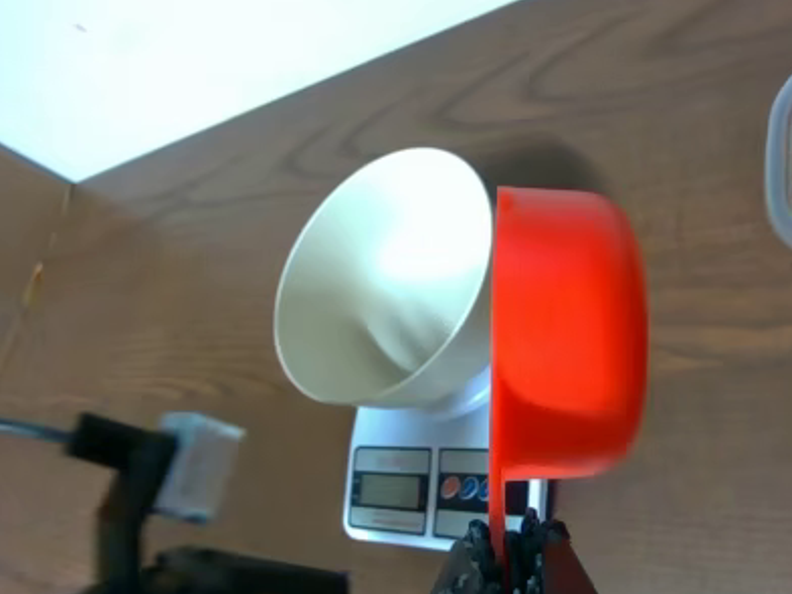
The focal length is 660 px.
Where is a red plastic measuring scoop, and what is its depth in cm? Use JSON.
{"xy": [570, 332], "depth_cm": 9.2}
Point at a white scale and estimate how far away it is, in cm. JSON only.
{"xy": [419, 447], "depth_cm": 43.3}
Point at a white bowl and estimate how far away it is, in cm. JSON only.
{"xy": [382, 291], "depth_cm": 46.7}
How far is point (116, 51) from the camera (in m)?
0.704
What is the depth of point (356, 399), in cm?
39.4
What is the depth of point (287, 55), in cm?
67.5
